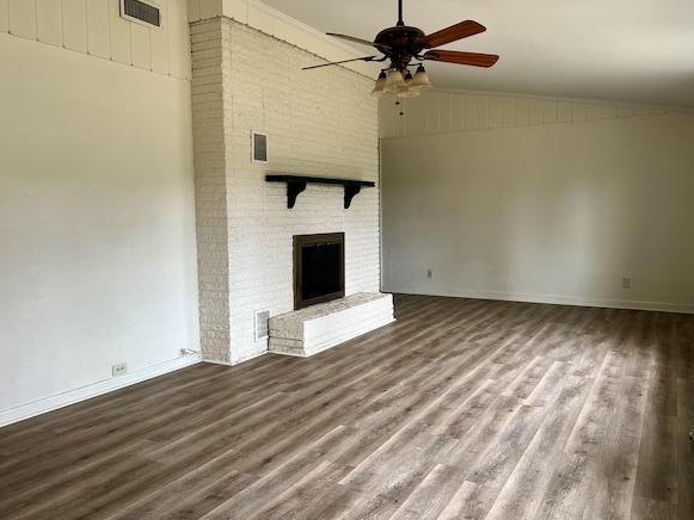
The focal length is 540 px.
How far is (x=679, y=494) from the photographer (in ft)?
8.14

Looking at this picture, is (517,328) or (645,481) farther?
(517,328)

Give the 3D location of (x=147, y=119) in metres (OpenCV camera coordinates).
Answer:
(-1.59, -1.12, 4.32)

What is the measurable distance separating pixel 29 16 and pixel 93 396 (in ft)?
8.55

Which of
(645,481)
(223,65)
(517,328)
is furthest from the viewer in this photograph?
(517,328)

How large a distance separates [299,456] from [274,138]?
3178 mm

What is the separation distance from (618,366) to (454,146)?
4.31 m

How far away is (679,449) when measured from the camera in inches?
116

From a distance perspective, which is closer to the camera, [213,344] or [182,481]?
[182,481]

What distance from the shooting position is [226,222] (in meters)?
4.66

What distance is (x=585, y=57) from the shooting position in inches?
183

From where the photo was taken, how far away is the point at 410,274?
27.7 feet

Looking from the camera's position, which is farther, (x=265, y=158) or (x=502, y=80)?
(x=502, y=80)

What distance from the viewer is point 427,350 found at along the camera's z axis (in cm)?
512

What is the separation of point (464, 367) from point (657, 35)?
9.37 feet

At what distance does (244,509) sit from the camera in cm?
242

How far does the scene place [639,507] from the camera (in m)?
2.38

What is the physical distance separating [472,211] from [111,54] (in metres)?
5.31

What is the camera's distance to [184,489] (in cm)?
260

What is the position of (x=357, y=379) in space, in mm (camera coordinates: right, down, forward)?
(85, 939, 4243)

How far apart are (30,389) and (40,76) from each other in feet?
6.75

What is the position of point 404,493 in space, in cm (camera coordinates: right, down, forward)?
(27, 109, 254)

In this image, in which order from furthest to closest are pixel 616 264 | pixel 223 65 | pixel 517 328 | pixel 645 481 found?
pixel 616 264
pixel 517 328
pixel 223 65
pixel 645 481
